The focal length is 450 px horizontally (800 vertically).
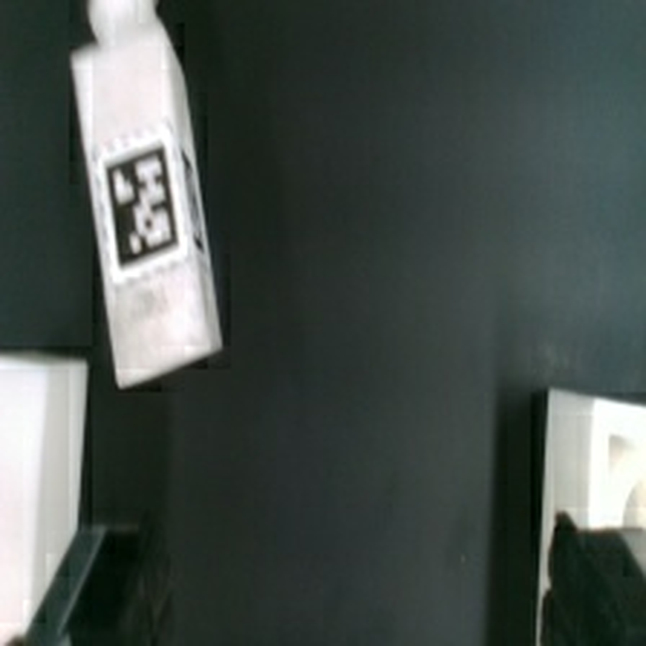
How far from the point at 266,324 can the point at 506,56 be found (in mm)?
119

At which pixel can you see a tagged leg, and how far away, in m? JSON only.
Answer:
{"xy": [145, 203], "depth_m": 0.152}

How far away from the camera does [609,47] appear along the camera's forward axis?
0.196 m

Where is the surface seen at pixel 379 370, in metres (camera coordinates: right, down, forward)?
(0.021, 0.012, 0.187)

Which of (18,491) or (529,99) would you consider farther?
(529,99)

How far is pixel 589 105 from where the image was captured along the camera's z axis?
19.5 cm

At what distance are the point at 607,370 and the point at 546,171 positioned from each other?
0.178 ft

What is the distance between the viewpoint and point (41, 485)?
153 millimetres

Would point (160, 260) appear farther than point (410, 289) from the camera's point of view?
No

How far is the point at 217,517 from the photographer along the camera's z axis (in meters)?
0.181

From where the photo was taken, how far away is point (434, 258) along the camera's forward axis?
190mm

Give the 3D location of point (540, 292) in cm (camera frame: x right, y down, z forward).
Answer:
(9.0, -0.6, 19.3)

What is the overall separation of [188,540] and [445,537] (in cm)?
10.3

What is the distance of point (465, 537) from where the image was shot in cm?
18.8

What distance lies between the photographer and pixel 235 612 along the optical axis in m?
0.181

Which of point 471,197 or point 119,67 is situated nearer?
point 119,67

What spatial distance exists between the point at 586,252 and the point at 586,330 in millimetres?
19

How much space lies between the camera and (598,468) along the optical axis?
0.171m
